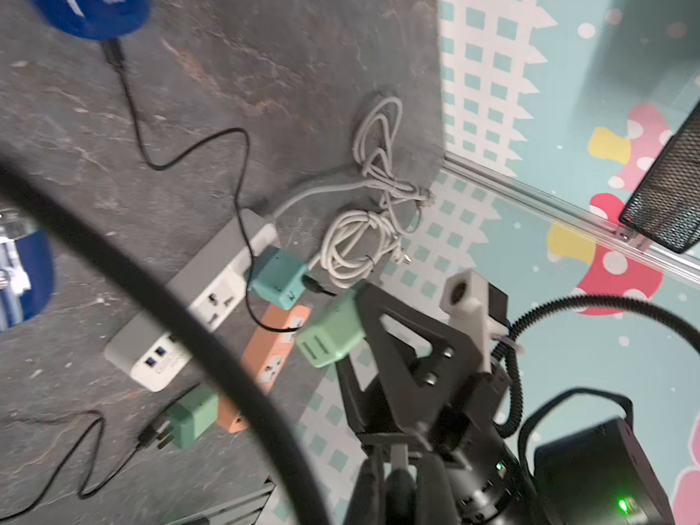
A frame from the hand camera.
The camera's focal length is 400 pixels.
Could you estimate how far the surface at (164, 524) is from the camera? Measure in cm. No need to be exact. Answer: 52 cm
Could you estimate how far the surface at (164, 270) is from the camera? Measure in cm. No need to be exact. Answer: 34 cm
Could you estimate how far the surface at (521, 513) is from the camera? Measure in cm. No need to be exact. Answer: 23 cm
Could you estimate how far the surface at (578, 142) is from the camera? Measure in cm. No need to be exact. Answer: 65 cm
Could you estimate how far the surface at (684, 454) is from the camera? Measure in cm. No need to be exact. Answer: 64 cm
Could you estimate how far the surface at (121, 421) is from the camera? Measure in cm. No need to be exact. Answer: 38 cm
